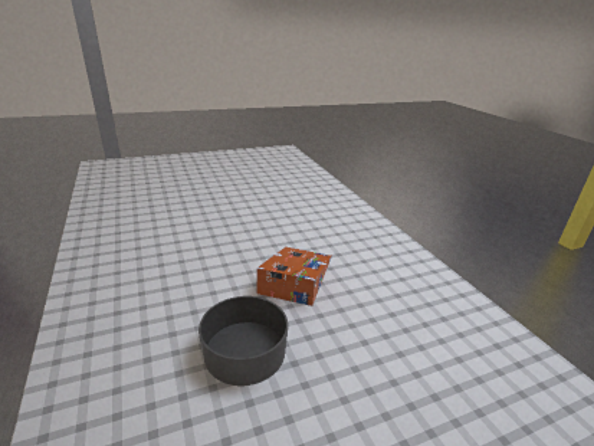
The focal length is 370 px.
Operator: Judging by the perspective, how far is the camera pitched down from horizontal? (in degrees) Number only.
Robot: 28
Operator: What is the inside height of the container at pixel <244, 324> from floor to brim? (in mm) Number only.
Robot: 49
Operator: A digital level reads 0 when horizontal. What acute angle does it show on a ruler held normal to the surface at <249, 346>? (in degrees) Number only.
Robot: 90
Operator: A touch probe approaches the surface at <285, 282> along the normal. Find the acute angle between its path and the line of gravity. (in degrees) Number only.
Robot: 89
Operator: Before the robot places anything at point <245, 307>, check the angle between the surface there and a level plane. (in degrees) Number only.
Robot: 87
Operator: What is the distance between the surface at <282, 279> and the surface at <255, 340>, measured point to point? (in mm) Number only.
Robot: 114
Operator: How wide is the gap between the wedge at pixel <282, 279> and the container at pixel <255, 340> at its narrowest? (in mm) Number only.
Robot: 67
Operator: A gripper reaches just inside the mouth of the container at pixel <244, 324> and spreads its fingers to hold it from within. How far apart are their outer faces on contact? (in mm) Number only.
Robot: 117
